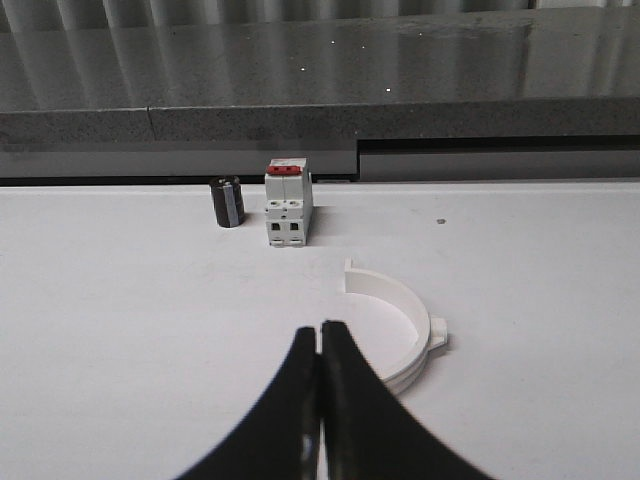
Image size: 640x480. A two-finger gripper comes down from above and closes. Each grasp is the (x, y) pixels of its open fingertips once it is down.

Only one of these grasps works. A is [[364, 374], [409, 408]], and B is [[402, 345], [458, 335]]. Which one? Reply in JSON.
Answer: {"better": "B", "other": "off_balance"}

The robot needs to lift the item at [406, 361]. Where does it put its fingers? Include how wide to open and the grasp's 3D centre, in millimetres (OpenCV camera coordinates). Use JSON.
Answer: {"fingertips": [[398, 324], [444, 316]], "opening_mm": 35, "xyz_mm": [77, 68, 363]}

